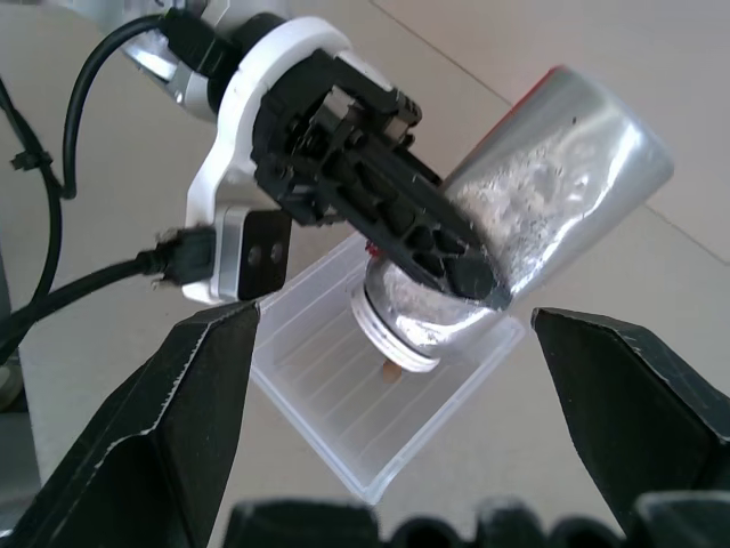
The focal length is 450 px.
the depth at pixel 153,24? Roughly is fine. The camera is 16 cm from pixel 153,24.
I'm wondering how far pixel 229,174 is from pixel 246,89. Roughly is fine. Close to 3 cm.
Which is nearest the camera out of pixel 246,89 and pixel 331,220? Pixel 246,89.
